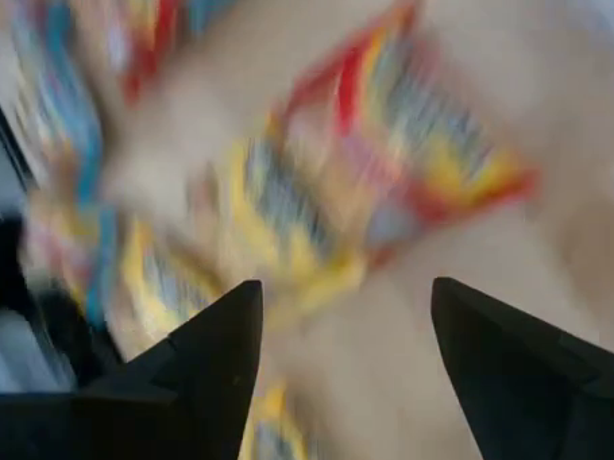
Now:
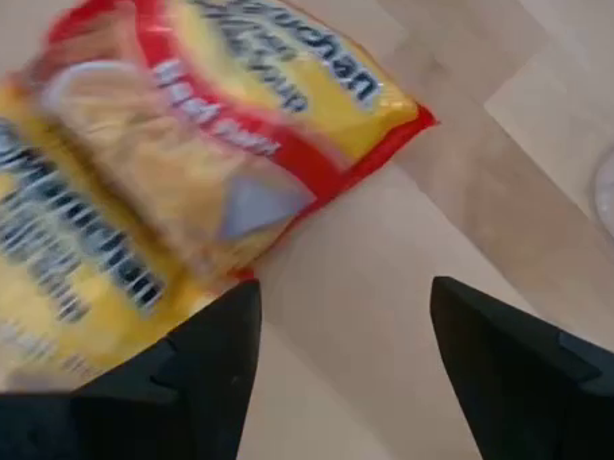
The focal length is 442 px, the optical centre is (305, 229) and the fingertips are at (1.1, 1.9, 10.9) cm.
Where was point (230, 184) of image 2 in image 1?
[375, 208]
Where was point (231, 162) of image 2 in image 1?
[378, 195]
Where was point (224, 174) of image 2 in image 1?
[373, 202]
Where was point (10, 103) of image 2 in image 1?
[272, 129]
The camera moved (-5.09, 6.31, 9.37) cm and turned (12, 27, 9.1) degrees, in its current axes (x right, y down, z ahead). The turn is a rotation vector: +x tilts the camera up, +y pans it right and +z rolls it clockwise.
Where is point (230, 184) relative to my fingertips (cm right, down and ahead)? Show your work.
Same point in image 1: (375, 208)
Lens distortion: small
Without the rotation = (375, 208) rotated by (-12, -27, -9.1) degrees = (164, 310)
Disparity in y = 310 - 184 = 126 px
Pixels from centre = 310 - 229 = 81 px
Depth = (focal length * move down - pixels from centre * move ahead) / disparity = (442 * 6.31 - 81 * 9.37) / 126 = (2789.02 - 758.97) / 126 = 2030.05 / 126 = 16.1 cm
Right of the camera = (x - centre x) * depth / focal length = (230 - 305) * 16.1 / 442 = -2.7 cm
Down from the camera = (y - centre y) * depth / focal length = (184 - 229) * 16.1 / 442 = -1.6 cm
From the fingertips = (right, down, depth) - fingertips = (-2.7, -1.6, 16.1) - (1.1, 1.9, 10.9) = (-3.8, -3.5, 5.2) cm
Would the fingertips close on that exact spot? no
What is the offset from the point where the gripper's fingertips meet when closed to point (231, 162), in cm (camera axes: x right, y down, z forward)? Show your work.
Same point in image 1: (378, 195)
Lens distortion: small
Without the rotation = (378, 195) rotated by (-12, -27, -9.1) degrees = (166, 296)
Disparity in y = 296 - 162 = 134 px
Pixels from centre = 296 - 229 = 67 px
Depth = (focal length * move down - pixels from centre * move ahead) / disparity = (442 * 6.31 - 67 * 9.37) / 134 = (2789.02 - 627.79) / 134 = 2161.23 / 134 = 16.1 cm
Right of the camera = (x - centre x) * depth / focal length = (231 - 305) * 16.1 / 442 = -2.7 cm
Down from the camera = (y - centre y) * depth / focal length = (162 - 229) * 16.1 / 442 = -2.4 cm
From the fingertips = (right, down, depth) - fingertips = (-2.7, -2.4, 16.1) - (1.1, 1.9, 10.9) = (-3.8, -4.3, 5.2) cm
Would the fingertips close on that exact spot? no
